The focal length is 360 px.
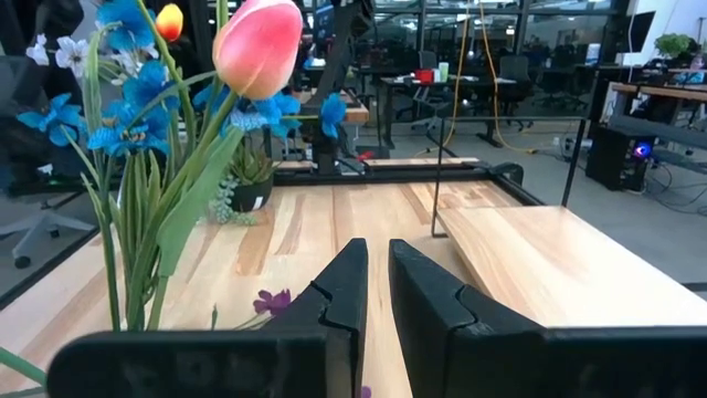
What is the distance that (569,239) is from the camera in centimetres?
44.9

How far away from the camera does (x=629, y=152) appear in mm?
2905

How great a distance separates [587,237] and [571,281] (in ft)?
0.397

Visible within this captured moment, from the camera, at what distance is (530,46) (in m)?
4.503

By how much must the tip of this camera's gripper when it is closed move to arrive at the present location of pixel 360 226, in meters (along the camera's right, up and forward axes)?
(0.005, -0.031, 0.480)

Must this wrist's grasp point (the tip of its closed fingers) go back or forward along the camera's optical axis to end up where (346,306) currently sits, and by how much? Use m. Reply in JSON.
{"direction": "back", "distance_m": 0.044}

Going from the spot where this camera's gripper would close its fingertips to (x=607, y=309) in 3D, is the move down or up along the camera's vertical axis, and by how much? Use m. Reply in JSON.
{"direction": "down", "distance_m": 0.086}

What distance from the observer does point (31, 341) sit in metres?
0.349

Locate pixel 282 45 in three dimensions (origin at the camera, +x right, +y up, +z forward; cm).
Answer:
(-2.9, 6.3, 14.9)

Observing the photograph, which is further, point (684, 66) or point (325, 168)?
point (684, 66)

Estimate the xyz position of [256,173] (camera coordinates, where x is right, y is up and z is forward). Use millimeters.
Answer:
(-160, 39, 606)

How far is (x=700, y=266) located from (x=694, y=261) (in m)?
0.051

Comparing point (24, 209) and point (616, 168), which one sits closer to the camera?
point (24, 209)

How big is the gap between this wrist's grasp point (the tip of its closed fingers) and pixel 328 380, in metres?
0.071

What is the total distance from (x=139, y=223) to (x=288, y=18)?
12.7 centimetres

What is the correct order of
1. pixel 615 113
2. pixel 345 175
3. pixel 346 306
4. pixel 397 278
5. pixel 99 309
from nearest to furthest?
1. pixel 346 306
2. pixel 397 278
3. pixel 99 309
4. pixel 345 175
5. pixel 615 113

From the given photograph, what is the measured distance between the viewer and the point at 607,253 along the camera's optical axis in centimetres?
41.8

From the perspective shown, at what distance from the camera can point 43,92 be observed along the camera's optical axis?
2.423 ft

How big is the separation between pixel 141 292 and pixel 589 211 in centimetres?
307.2

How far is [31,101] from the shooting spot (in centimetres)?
70.5

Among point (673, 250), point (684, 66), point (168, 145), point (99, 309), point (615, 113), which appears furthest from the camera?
point (615, 113)

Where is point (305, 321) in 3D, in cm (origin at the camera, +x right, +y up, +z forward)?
(-0.8, -2.1, 6.0)

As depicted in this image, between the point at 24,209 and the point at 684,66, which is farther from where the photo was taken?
the point at 684,66

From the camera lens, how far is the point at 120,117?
0.620 ft

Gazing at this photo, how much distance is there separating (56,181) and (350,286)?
92.4 cm

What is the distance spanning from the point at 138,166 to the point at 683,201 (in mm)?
3734

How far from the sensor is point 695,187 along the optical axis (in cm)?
283.6
